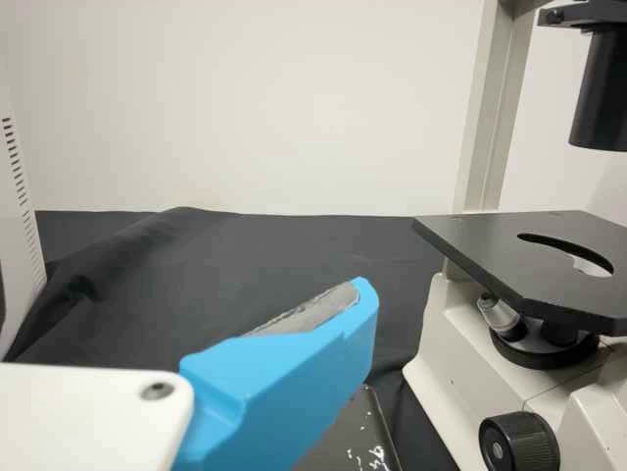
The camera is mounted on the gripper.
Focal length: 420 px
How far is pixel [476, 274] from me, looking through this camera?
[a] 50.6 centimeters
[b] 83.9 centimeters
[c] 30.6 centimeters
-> [c]
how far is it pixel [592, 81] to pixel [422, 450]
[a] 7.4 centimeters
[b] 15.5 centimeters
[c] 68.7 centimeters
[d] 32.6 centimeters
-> [d]
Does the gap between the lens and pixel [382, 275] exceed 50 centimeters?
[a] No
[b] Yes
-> [b]
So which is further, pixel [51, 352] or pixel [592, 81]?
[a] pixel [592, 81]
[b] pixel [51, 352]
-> [b]
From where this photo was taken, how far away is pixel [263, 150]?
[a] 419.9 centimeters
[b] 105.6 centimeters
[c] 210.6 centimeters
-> [b]
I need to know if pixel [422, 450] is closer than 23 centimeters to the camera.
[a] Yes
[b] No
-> [b]
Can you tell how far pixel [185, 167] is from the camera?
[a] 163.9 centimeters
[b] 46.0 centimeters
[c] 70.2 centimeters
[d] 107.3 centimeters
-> [d]
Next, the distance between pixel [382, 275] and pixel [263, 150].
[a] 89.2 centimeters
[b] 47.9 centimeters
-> [b]
